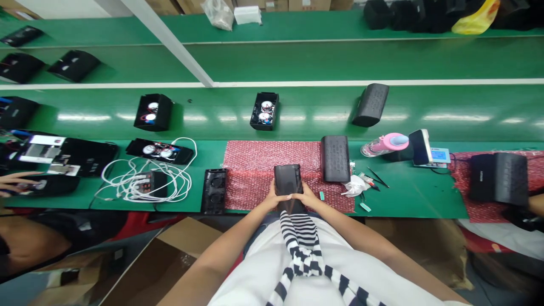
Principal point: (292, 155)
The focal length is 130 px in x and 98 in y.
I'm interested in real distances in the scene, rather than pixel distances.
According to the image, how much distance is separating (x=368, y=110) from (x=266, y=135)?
17.87 inches

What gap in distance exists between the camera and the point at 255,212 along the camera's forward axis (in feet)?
1.318

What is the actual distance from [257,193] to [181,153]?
1.224 ft

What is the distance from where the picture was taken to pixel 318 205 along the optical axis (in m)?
0.399

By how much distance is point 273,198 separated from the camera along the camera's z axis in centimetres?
43.0

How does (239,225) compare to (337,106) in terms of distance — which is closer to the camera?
(239,225)

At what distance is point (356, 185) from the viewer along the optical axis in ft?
1.602

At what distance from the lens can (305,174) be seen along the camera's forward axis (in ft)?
1.816

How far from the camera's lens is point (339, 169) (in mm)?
461

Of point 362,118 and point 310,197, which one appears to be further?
point 362,118

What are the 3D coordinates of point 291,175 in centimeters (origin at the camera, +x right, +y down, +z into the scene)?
(-0.3, 9.1, 45.1)

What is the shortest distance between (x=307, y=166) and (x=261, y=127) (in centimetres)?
30.7

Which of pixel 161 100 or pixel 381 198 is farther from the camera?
pixel 161 100

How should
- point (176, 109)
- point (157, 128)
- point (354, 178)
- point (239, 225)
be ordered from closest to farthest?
point (239, 225)
point (354, 178)
point (157, 128)
point (176, 109)

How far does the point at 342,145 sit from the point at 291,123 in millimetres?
287

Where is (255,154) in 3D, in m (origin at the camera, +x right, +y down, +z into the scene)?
(-0.161, -0.002, 0.588)

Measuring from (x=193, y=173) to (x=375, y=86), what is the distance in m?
0.927

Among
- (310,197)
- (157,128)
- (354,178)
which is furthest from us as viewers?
(157,128)

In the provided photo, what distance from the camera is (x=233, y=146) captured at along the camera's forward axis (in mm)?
599

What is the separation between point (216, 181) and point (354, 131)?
0.674m

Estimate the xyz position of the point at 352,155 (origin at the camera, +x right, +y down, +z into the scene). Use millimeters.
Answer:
(263, 2, 591)

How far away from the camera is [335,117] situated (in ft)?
2.116

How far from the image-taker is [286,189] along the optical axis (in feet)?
1.452
